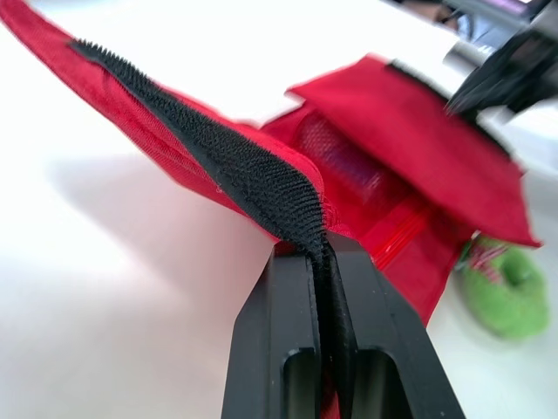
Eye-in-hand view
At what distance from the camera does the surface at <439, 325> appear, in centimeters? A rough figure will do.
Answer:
About 20 cm
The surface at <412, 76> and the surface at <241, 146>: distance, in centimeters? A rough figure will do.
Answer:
About 22 cm
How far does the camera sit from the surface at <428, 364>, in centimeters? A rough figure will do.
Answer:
About 6 cm
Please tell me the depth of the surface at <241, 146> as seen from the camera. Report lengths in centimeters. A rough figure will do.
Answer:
About 10 cm
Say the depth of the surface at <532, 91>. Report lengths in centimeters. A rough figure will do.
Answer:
About 25 cm
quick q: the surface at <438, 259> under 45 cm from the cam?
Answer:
Yes
